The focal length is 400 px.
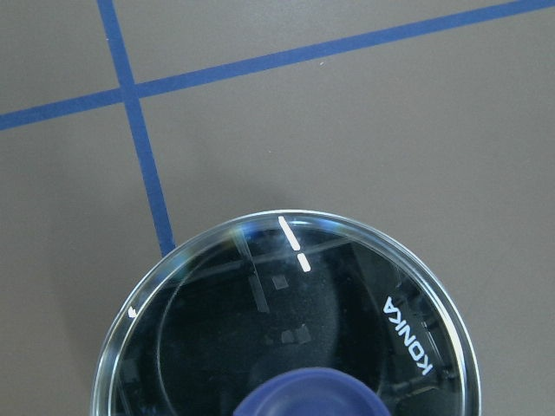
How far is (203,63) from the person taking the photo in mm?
276

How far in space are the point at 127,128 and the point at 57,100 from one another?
4.9 cm

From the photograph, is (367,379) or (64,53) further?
(64,53)

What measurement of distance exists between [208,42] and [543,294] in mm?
297

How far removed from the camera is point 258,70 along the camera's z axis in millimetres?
279

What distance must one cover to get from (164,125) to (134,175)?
0.039 m

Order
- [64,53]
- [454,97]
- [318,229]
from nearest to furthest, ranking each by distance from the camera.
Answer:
[318,229]
[64,53]
[454,97]

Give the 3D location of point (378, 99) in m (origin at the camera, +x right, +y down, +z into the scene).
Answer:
(0.072, -0.078, 0.286)

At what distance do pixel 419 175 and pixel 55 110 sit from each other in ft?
0.826

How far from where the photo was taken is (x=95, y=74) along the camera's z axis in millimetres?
269

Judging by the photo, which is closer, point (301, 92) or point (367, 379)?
point (367, 379)

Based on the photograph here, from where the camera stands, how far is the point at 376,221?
28.1cm

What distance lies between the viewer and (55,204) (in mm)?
263

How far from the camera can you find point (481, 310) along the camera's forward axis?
284 millimetres

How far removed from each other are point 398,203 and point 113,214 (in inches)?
7.65

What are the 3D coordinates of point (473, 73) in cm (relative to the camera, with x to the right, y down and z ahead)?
(14.2, -10.0, 29.3)

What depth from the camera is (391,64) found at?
0.288m

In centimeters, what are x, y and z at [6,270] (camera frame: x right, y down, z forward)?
(-17.5, 3.9, 25.8)

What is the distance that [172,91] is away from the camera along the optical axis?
0.273 m

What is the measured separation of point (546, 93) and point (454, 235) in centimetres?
12.9

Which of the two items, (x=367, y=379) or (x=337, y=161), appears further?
(x=337, y=161)

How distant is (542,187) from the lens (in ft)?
0.961

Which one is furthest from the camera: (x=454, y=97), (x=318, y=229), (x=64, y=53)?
(x=454, y=97)
